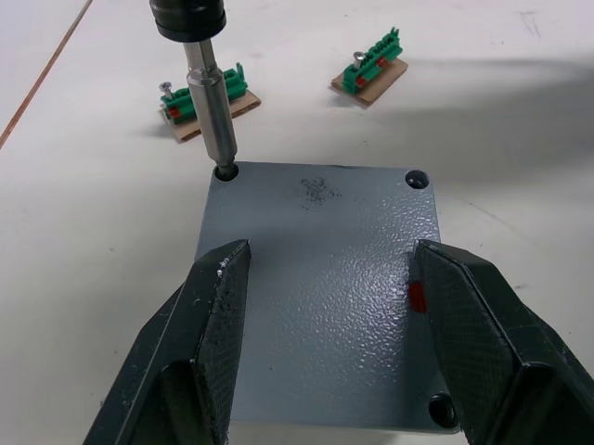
Query: For this photo, is the surface at (280, 131) or the lid near (324, 297) closer to the camera?
Result: The lid near (324, 297).
Query: Depth to the surface at (244, 73), please.
Result: 226 mm.
Query: Find the distance between the surface at (12, 113) and the camera.
Result: 216 mm.
Query: Roughly how far is the surface at (197, 42) from the lid near (324, 297) in the actual scene?
Result: 68 mm.
